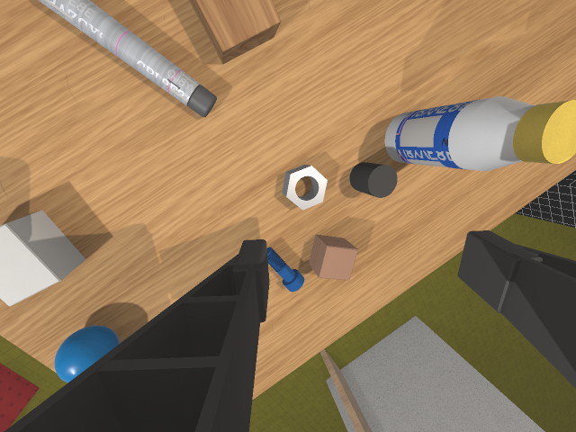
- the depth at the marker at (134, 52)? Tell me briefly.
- 15.3 centimeters or so.
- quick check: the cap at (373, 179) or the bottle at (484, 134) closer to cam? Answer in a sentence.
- The bottle is in front.
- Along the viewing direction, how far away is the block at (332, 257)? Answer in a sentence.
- The depth is 21.3 centimeters.
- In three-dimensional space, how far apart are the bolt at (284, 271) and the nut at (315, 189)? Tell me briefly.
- Estimated: 7.7 centimeters.
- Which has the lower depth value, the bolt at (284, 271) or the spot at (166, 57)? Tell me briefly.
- the spot at (166, 57)
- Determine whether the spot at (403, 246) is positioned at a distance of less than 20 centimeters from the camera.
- No
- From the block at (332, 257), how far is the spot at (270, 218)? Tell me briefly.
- About 6.4 centimeters, straight-line.
